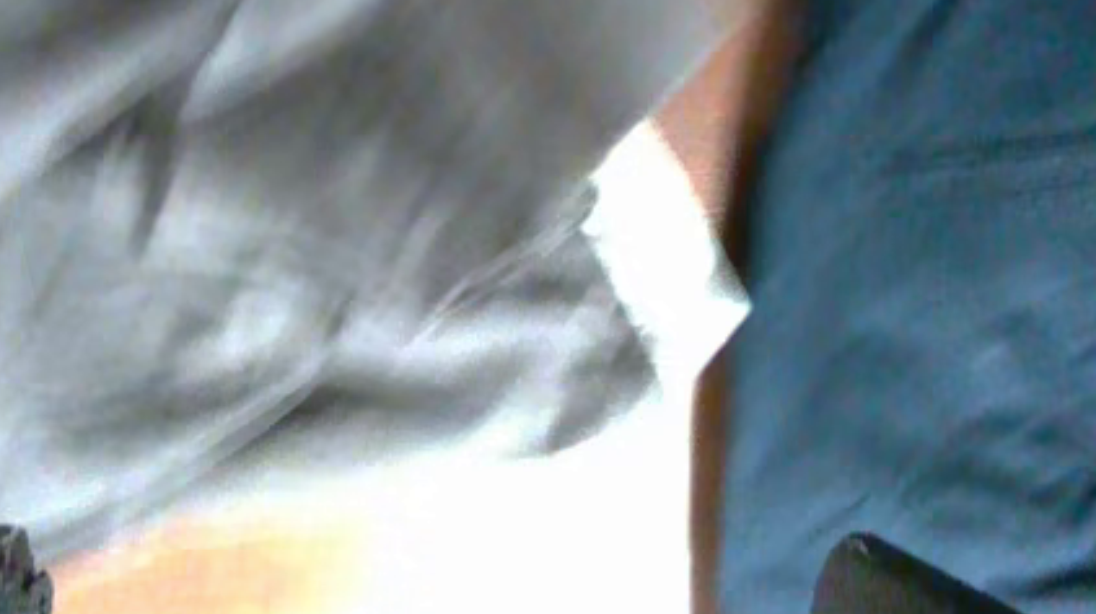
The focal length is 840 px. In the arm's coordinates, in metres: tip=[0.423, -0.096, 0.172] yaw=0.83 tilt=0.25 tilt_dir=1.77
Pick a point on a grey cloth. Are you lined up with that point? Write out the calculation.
Grey cloth: pixel (120, 97)
Where the gripper would land: (345, 251)
Gap right in the image: about -0.066 m
Gap up in the image: about 0.048 m
Image right, in the arm's axes = (cos(yaw), sin(yaw)) = (cos(0.83), sin(0.83)) = (0.675, 0.738)
Image up, in the arm's axes = (-sin(yaw), cos(yaw)) = (-0.738, 0.675)
Move = gap right * image right + gap up * image up = -0.066 * (0.675, 0.738) + 0.048 * (-0.738, 0.675) = (-0.080, -0.016) m
New position = tip + move = (0.423, -0.096) + (-0.080, -0.016) = (0.343, -0.112) m
Distance to move = sqrt((-0.080)^2 + (-0.016)^2) = 0.082 m
Lined up (within 0.02 m)? 0.082 >= 0.02, so no
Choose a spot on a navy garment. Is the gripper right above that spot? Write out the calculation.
Navy garment: pixel (1001, 335)
Where the gripper would land: (345, 251)
Gap right in the image: about 0.215 m
Gap up in the image: about -0.029 m
Image right, in the arm's axes = (cos(yaw), sin(yaw)) = (cos(0.83), sin(0.83)) = (0.675, 0.738)
Image up, in the arm's axes = (-sin(yaw), cos(yaw)) = (-0.738, 0.675)
Move = gap right * image right + gap up * image up = 0.215 * (0.675, 0.738) + (-0.029) * (-0.738, 0.675) = (0.167, 0.139) m
New position = tip + move = (0.423, -0.096) + (0.167, 0.139) = (0.590, 0.043) m
Distance to move = sqrt(0.167^2 + 0.139^2) = 0.217 m
Lined up (within 0.02 m)? 0.217 >= 0.02, so no
